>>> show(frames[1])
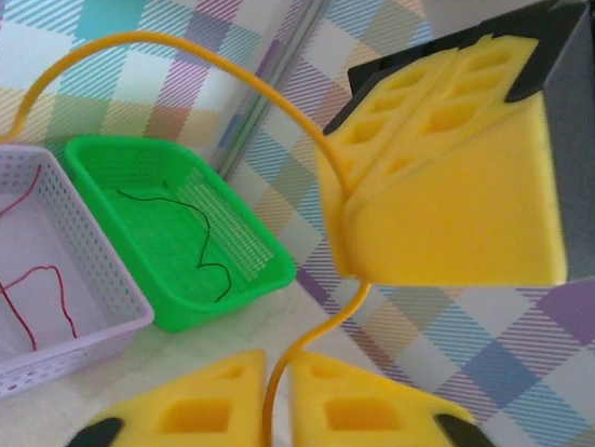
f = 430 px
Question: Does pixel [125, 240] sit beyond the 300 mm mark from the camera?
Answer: yes

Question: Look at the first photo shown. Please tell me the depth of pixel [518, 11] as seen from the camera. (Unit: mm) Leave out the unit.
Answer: 107

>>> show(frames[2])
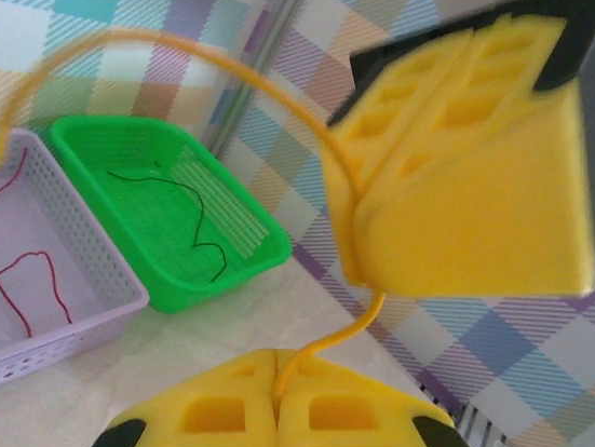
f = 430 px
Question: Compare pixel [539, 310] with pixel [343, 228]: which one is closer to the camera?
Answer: pixel [343, 228]

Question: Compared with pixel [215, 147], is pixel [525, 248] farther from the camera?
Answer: no

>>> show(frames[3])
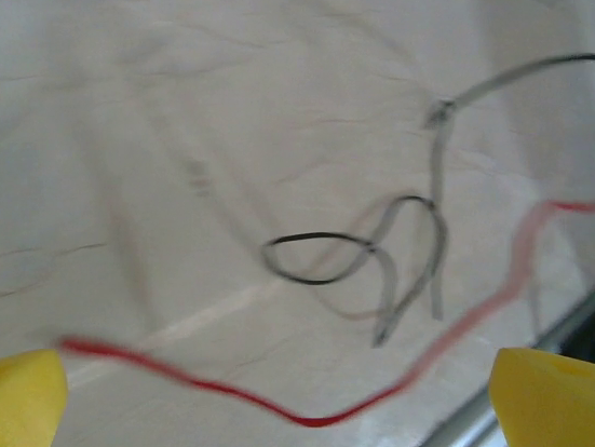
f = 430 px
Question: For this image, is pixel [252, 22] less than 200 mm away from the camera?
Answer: yes

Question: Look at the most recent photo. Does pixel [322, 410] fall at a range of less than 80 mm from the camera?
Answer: no

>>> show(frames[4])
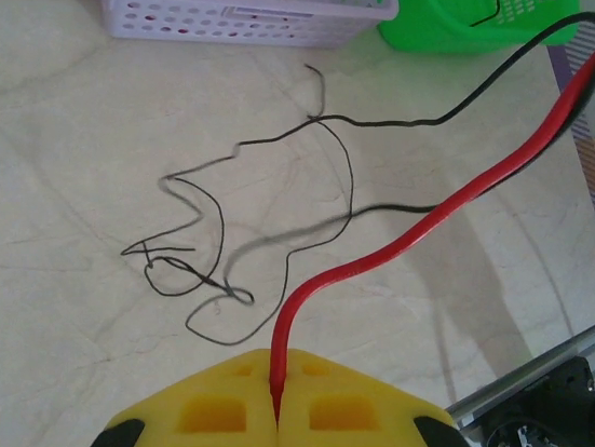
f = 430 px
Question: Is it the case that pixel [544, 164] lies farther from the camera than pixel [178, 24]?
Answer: yes

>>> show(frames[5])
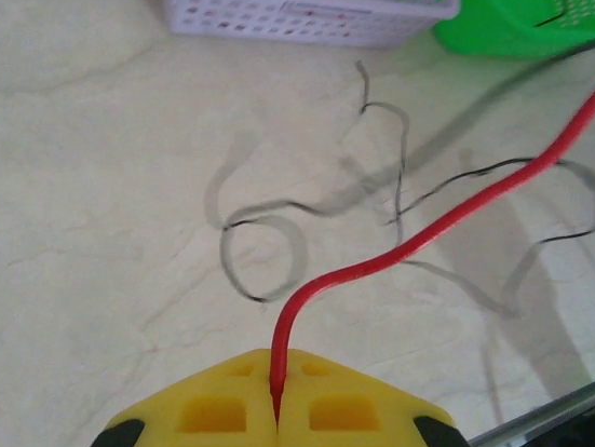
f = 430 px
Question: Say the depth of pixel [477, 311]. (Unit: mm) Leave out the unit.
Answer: 438

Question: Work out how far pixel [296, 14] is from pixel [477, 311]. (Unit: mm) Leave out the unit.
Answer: 331

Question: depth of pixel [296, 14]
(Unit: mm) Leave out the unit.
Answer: 338

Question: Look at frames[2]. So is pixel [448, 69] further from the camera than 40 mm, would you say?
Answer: yes

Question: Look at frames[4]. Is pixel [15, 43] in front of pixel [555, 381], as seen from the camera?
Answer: yes

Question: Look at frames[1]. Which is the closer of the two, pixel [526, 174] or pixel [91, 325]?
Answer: pixel [526, 174]

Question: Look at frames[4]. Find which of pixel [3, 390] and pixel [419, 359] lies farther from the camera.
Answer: pixel [419, 359]

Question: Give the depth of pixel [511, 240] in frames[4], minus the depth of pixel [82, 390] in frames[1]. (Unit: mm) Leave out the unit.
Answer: 81

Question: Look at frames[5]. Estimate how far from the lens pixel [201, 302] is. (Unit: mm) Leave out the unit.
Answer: 323

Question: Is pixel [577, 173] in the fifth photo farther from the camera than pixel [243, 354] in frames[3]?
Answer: yes

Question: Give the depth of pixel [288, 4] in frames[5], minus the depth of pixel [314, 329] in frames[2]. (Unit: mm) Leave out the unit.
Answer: -404

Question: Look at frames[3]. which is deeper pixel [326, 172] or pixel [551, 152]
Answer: pixel [551, 152]

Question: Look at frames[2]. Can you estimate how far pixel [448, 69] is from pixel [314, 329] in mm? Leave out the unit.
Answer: 666

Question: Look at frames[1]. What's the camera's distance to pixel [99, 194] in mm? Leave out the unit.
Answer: 566

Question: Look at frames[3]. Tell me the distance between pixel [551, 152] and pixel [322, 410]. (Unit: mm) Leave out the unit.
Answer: 233

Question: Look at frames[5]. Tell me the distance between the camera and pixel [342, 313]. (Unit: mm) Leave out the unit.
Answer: 373

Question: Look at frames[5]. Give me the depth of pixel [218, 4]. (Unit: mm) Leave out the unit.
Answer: 308

